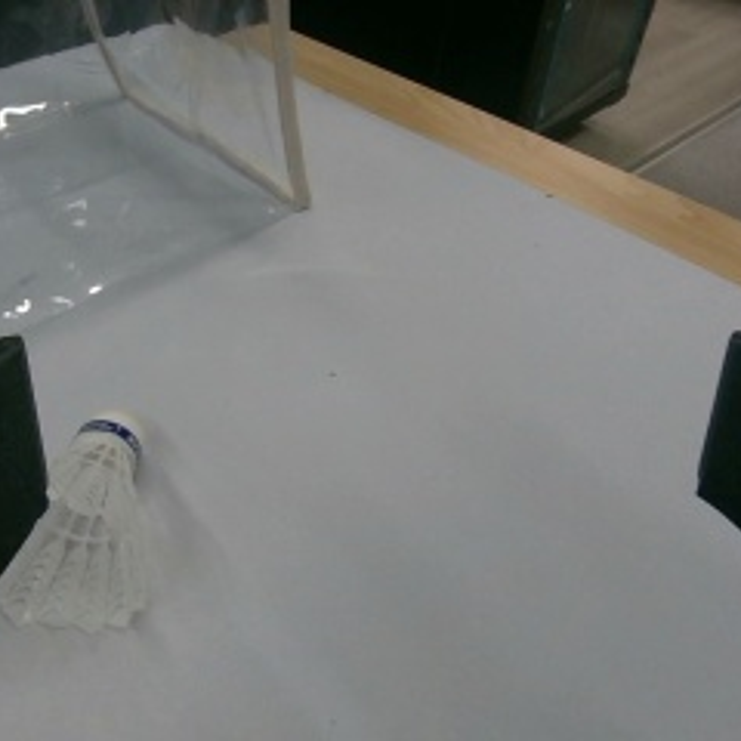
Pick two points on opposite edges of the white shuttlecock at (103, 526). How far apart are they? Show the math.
Real size: about 6.6 cm
Edge pixels: (53, 625), (140, 454)
Size in pixels = sqrt((140 - 53)^2 + (625 - 454)^2) = 192 px
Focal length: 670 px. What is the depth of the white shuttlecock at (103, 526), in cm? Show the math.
Distance from the camera = focal length * real size / size in pixels = 670 * 6.6 / 192 = 23.0 cm
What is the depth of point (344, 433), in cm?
28.4
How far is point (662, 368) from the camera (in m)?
0.311
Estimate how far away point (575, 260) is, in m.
0.366
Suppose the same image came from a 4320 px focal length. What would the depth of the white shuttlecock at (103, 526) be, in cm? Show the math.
Distance from the camera = focal length * real size / size in pixels = 4320 * 6.6 / 192 = 148.5 cm
